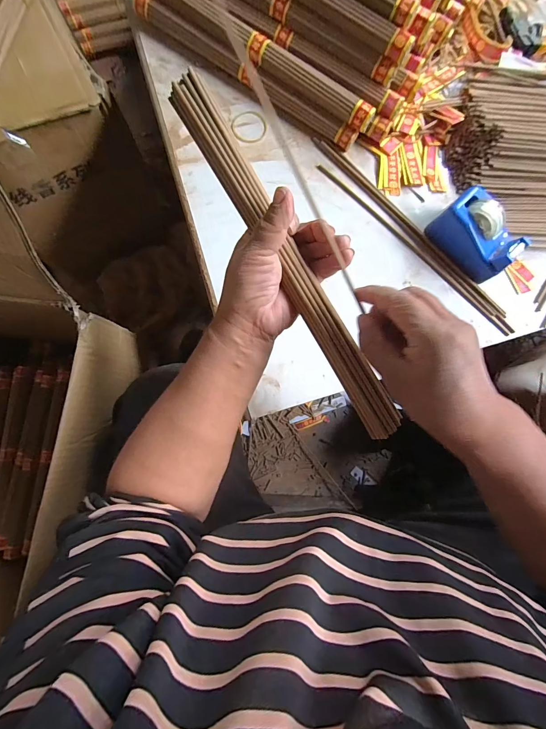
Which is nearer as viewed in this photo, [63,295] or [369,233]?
[63,295]

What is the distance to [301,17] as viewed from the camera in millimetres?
363

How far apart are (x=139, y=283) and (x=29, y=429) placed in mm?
362

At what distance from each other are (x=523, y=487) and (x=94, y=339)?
428 millimetres

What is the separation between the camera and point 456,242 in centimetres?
38.8

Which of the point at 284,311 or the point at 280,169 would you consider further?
the point at 280,169

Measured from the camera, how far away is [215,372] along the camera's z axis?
26.4 centimetres

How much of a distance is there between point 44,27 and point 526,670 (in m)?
0.80

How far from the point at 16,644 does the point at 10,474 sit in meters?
0.54

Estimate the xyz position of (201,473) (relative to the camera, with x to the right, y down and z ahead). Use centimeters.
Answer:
(-6.0, 9.1, 27.4)

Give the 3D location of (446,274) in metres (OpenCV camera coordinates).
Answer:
(0.216, -0.113, 0.405)

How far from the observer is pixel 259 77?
38.8cm

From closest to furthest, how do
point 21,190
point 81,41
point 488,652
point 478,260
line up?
1. point 488,652
2. point 478,260
3. point 21,190
4. point 81,41

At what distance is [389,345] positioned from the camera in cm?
22.3

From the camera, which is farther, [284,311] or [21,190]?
[21,190]

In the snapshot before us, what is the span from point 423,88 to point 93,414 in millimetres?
602

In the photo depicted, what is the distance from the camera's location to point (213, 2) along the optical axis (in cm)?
37.3

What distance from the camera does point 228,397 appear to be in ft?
0.90

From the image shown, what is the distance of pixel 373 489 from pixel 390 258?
605mm

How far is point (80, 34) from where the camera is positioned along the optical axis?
76.9 cm

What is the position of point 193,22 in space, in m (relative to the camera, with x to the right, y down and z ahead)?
(-0.097, -0.420, 0.383)

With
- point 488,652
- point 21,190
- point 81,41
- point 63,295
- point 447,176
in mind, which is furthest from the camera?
point 81,41

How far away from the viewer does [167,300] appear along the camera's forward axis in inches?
28.13
